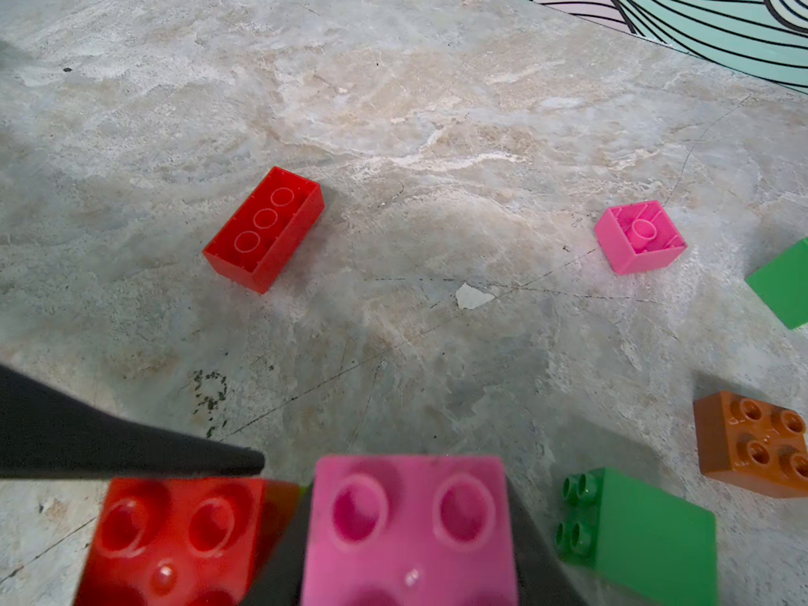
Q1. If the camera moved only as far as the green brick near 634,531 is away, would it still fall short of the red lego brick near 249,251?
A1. Yes.

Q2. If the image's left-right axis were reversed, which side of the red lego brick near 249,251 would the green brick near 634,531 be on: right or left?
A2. Left.

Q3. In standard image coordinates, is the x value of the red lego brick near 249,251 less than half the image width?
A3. Yes.

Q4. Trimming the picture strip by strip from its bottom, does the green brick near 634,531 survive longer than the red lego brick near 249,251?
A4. No.

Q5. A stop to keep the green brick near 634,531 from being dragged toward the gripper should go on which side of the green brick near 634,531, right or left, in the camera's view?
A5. Left.

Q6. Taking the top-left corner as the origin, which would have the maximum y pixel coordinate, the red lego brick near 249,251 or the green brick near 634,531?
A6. The green brick.

